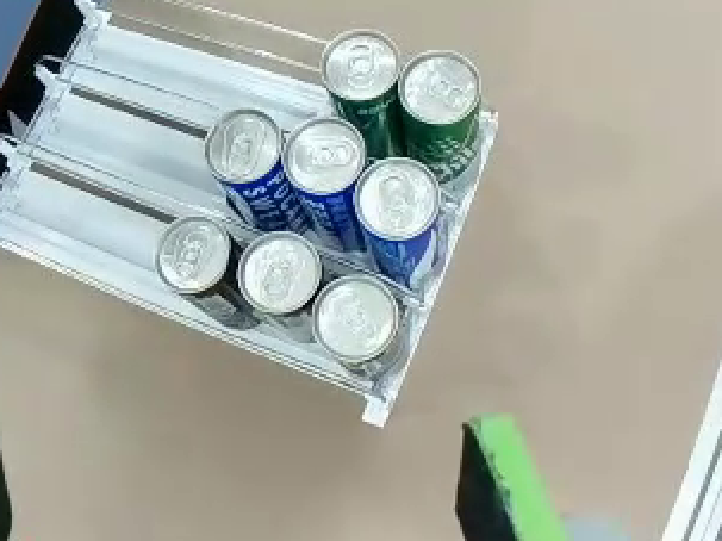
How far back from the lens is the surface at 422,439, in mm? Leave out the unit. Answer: 610
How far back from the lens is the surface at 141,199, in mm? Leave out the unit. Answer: 672
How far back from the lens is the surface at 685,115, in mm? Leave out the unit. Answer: 650
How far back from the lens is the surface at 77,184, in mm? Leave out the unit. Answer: 684
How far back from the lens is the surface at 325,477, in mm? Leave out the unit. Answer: 609
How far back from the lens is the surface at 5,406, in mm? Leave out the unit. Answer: 644
